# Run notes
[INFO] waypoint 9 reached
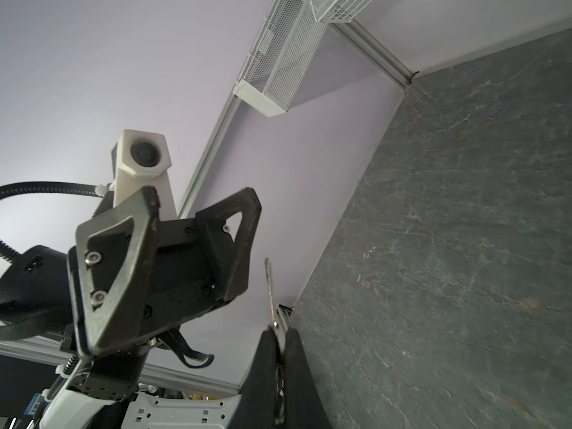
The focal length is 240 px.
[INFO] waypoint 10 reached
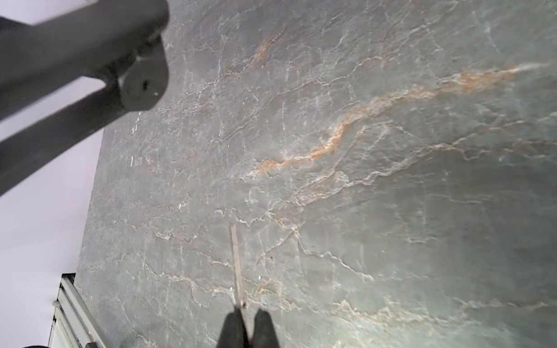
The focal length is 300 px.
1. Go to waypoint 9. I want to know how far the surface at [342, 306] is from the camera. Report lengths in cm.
53.8
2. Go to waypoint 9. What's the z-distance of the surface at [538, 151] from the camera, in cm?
33.3
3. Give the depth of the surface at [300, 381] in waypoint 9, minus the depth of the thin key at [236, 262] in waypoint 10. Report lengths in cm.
-17.3
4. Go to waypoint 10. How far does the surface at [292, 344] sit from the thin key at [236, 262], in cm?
6.7
